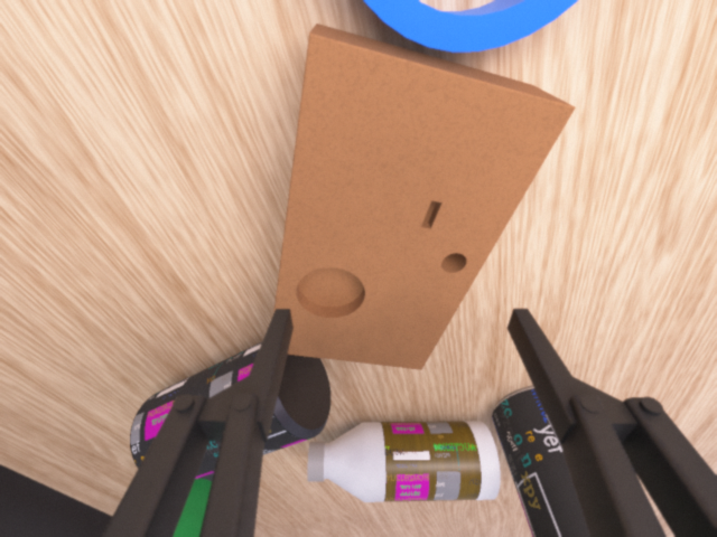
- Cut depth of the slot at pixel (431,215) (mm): 6 millimeters
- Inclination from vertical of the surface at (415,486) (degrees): 60 deg
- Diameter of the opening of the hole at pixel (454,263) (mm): 11 millimeters
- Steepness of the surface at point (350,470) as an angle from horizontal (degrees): 56 deg
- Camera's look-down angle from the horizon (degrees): 51 deg
